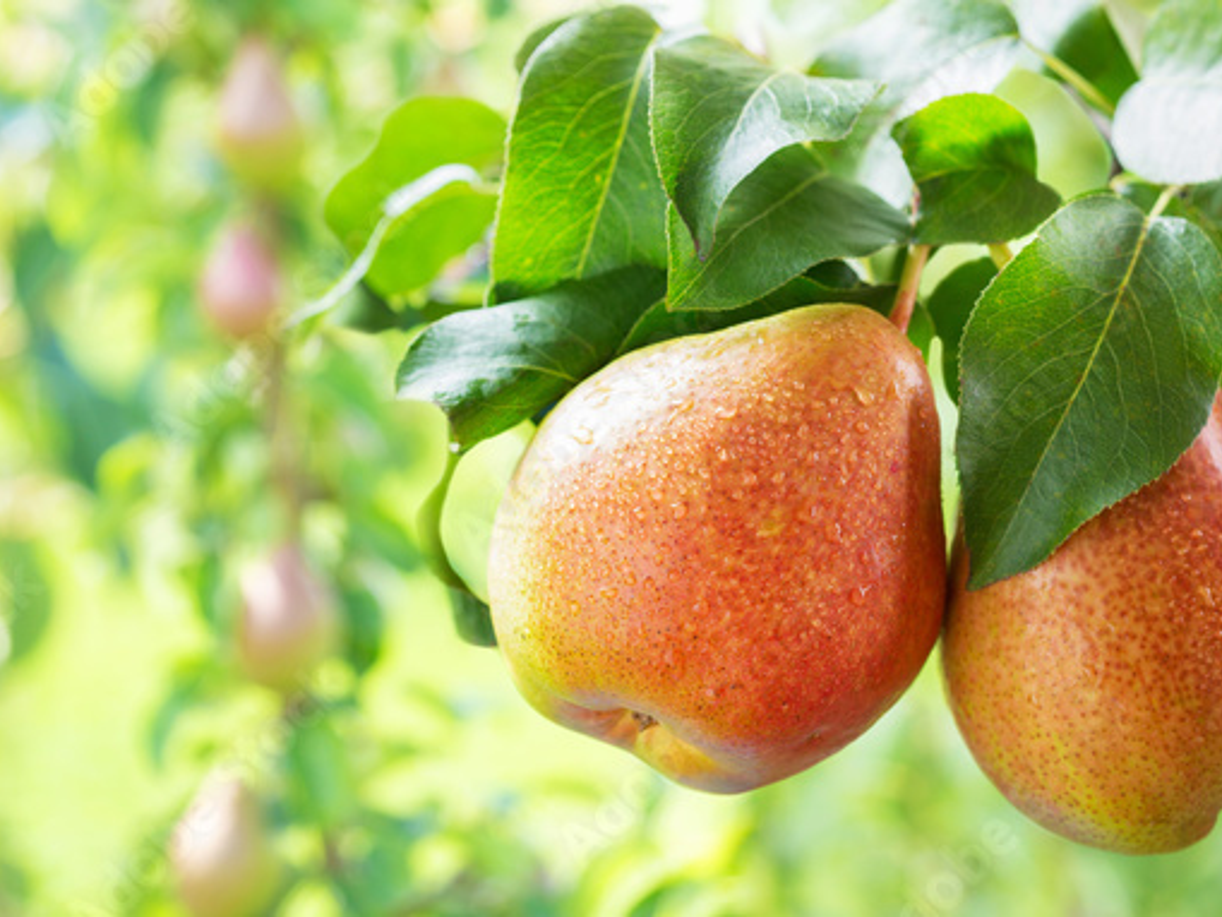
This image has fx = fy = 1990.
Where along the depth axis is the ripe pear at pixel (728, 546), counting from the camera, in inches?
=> 12.9
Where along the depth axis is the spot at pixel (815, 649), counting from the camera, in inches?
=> 12.8
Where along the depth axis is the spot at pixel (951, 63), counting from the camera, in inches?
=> 14.0
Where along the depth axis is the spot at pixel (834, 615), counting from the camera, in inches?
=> 12.8
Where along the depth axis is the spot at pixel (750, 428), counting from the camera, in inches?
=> 13.0
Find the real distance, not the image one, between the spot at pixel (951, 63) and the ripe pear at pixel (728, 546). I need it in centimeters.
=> 10.0
